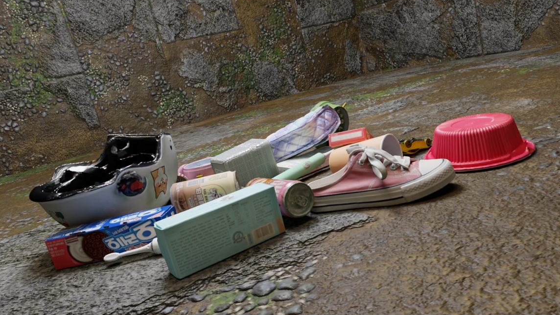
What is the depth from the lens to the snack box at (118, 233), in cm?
74.9
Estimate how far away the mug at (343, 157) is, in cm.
83.7
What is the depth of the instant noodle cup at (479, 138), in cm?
81.0
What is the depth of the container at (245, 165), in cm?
98.1
